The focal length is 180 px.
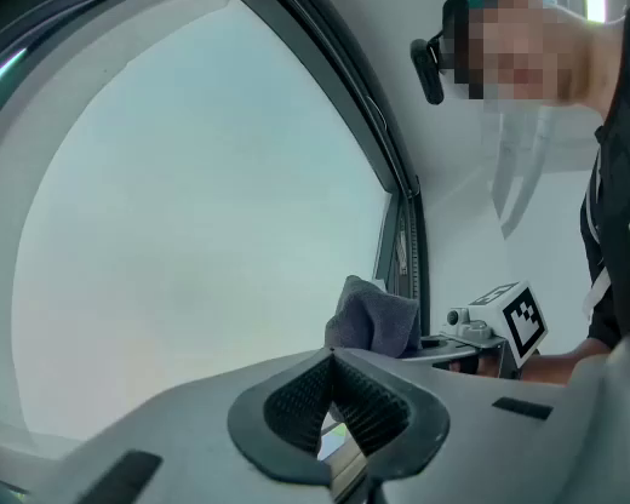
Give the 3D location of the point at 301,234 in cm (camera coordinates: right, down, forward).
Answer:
(-2.7, -3.4, 35.2)

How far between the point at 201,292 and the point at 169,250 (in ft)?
0.213

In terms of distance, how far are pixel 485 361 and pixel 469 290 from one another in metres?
0.442

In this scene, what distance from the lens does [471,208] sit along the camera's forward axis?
1.647 ft

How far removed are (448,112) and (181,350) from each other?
33.89 inches

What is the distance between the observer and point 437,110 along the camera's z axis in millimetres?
432

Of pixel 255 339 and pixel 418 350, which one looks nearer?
pixel 418 350

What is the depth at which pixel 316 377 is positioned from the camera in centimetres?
8.2

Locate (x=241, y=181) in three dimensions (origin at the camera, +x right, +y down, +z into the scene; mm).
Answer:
(-108, -104, 252)

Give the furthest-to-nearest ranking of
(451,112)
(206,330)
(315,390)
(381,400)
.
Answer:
(451,112)
(206,330)
(315,390)
(381,400)

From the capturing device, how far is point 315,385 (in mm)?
81

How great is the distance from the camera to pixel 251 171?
26.3 centimetres

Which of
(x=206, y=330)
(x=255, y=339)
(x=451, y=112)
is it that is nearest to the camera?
(x=206, y=330)

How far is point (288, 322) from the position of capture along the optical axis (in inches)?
12.58

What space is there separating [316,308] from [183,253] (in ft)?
0.894

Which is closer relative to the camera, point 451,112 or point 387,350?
point 387,350

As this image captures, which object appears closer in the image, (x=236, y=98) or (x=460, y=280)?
(x=236, y=98)

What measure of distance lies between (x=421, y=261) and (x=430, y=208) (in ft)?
0.734

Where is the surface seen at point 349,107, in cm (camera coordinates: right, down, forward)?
(8.2, -37.5, 39.9)

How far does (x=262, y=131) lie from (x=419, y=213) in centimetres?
58.3

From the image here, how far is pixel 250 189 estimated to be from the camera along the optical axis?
0.264 metres

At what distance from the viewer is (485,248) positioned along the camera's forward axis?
1.430 ft

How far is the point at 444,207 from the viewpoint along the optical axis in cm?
57.3
